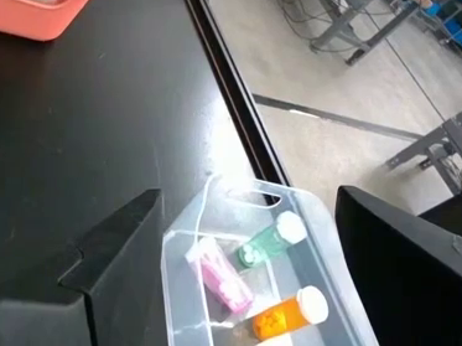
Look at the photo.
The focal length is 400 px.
> Pushed sideways the short way to the frame's border, which border does the white cap at (312, 301) hit, right or left?
Right.
> Where would you grab the white cap at (312, 301), its left or right side, to pull it in toward the middle of the image?
Left.
> To close up the packing gap between the gripper and the small bottle at (287, 233), which direction should the small bottle at (287, 233) be pushed, as seen from the camera, left or right?
Left.
